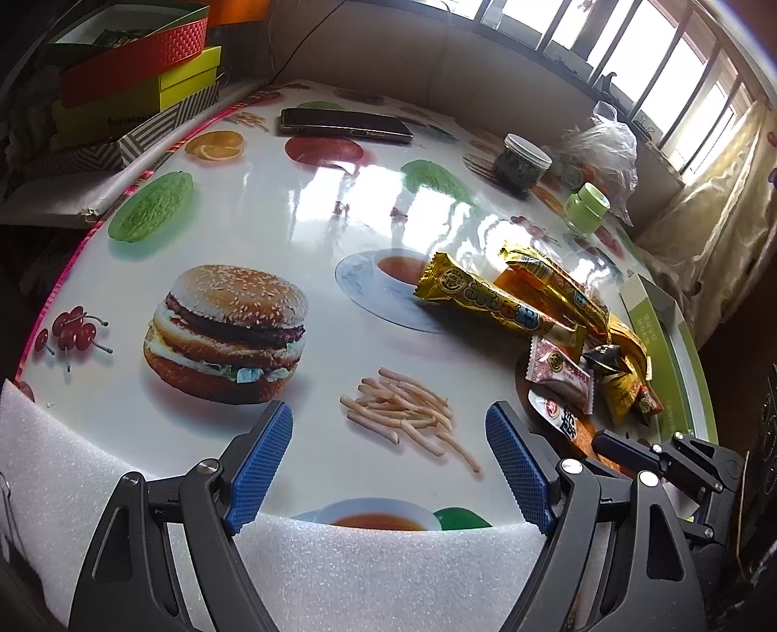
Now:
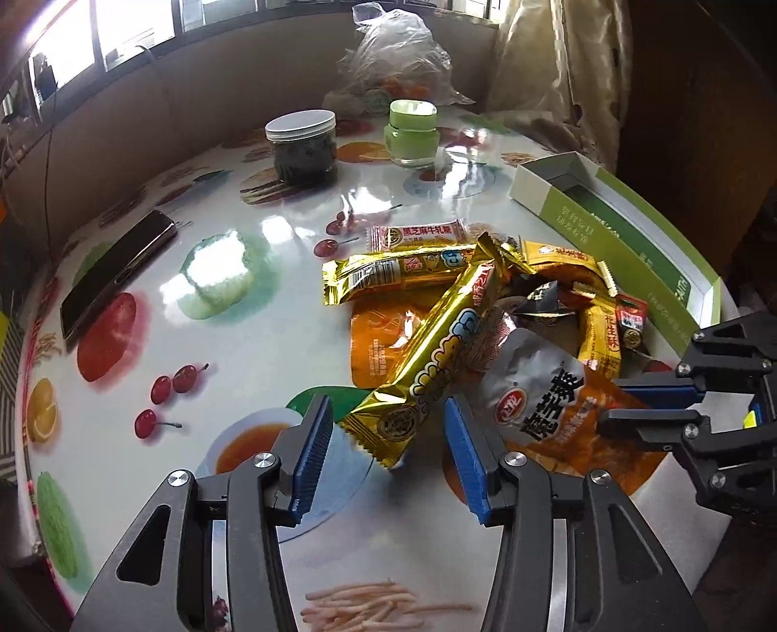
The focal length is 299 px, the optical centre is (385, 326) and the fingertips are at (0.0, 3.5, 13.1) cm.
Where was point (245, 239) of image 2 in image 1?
[459, 183]
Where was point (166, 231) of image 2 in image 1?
[406, 136]
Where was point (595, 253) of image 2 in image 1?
[649, 351]
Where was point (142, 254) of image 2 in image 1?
[380, 134]
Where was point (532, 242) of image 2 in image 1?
[616, 318]
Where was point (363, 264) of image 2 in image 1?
[533, 255]
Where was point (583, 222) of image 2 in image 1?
[652, 330]
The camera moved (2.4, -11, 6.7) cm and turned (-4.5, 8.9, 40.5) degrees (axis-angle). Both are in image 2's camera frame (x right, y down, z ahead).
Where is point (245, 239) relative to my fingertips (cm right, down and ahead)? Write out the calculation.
In image 1: (459, 183)
Lens distortion: too large to triangulate
Depth by eye ≈ 21.7 cm
Right of the camera ≈ -11.4 cm
Down from the camera ≈ -7.0 cm
Offset = (right, down, depth) − fingertips = (-11.4, -7.0, 21.7) − (0.0, 3.5, 13.1) = (-11.4, -10.5, 8.6) cm
Would closing now pinch that exact spot? no
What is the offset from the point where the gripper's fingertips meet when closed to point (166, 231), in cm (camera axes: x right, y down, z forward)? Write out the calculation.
In image 1: (406, 136)
Lens distortion: too large to triangulate
Depth by eye ≈ 21.8 cm
Right of the camera ≈ -20.9 cm
Down from the camera ≈ -9.1 cm
Offset = (right, down, depth) − fingertips = (-20.9, -9.1, 21.8) − (0.0, 3.5, 13.1) = (-20.9, -12.6, 8.7) cm
Would closing now pinch that exact spot? no
